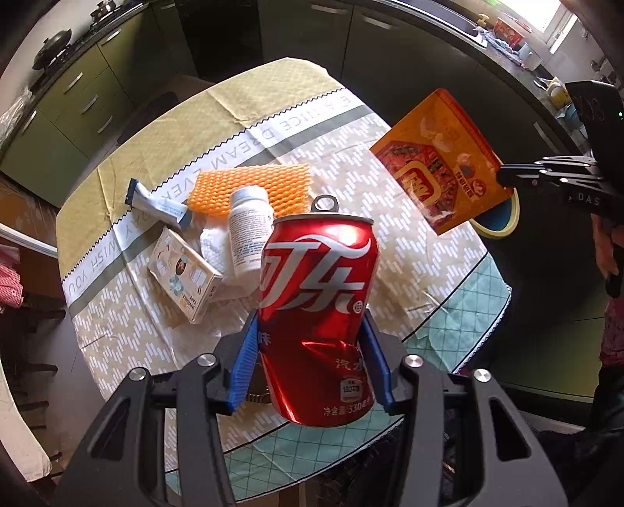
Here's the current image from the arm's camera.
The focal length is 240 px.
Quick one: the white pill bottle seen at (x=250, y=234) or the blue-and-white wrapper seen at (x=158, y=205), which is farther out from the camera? the blue-and-white wrapper
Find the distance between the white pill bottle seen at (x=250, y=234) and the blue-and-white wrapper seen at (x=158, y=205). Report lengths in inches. 5.8 inches
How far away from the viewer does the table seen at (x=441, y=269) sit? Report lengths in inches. 10.6 inches
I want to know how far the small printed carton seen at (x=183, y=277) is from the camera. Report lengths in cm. 22.1 centimetres
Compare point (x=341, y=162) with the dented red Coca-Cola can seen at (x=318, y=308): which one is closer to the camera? the dented red Coca-Cola can seen at (x=318, y=308)
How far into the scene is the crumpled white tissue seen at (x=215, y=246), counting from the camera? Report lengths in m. 0.231 metres
